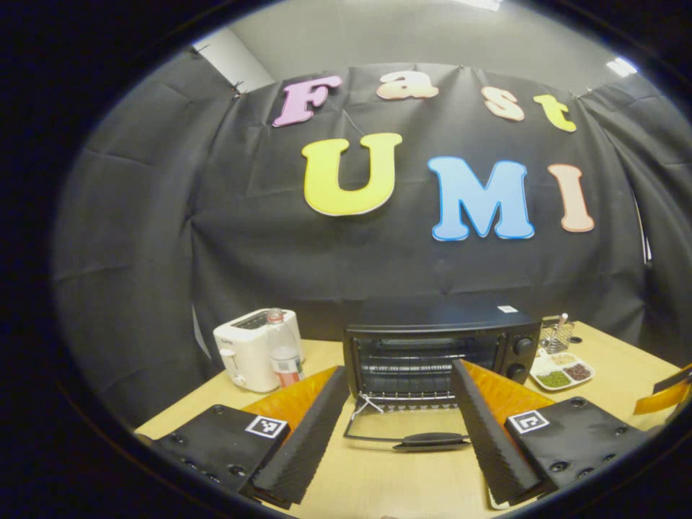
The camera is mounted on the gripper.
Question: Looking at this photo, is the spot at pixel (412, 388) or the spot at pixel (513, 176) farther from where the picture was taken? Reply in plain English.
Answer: My answer is the spot at pixel (513, 176).

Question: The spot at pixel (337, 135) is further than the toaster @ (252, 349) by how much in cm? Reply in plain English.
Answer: About 32.0 centimetres.

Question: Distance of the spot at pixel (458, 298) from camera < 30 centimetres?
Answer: no

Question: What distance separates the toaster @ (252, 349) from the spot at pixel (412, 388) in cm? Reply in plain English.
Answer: Approximately 34.4 centimetres.

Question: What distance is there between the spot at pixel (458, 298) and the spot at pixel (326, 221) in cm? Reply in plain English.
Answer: 47.9 centimetres or so.

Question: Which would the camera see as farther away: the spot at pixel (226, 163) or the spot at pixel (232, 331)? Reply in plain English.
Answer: The spot at pixel (226, 163) is deeper.

